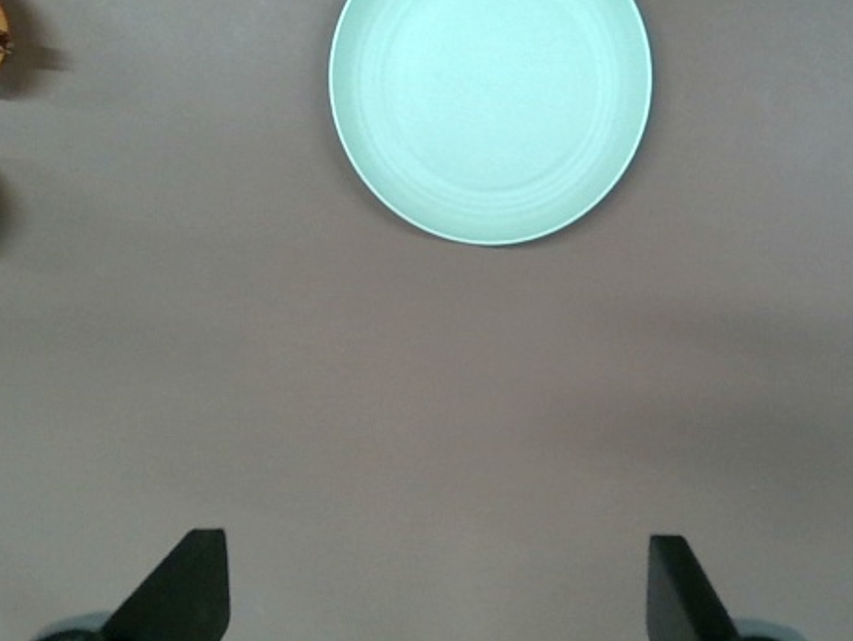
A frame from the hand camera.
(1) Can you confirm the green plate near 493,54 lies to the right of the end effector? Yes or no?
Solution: yes
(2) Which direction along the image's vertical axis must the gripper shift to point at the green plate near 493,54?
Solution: up
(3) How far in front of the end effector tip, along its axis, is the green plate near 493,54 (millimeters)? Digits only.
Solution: 374
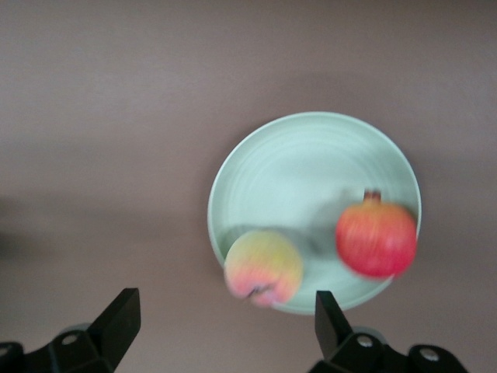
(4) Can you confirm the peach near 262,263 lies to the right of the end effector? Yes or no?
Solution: yes
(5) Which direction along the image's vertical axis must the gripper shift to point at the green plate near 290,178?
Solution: up
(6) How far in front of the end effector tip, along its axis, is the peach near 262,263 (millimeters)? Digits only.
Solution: 122
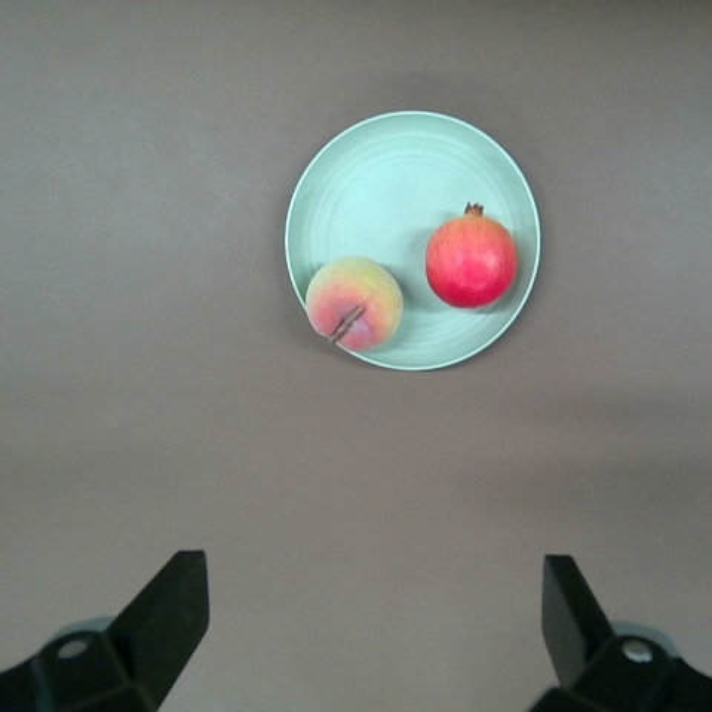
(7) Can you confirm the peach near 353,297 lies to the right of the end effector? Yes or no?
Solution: no
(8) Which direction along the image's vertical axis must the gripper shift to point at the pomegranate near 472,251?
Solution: up
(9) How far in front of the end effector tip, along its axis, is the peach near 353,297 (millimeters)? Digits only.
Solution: 313
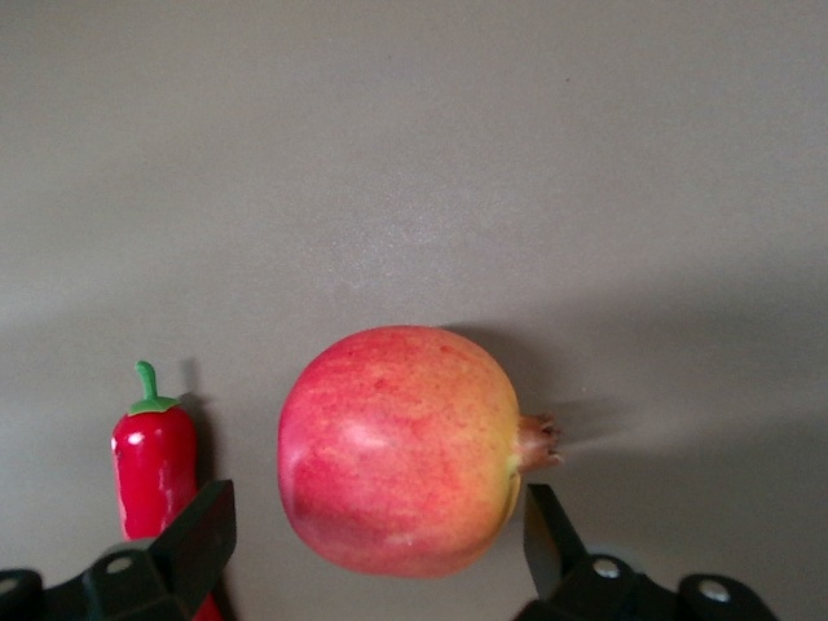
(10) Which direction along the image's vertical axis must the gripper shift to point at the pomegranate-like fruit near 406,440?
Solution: up
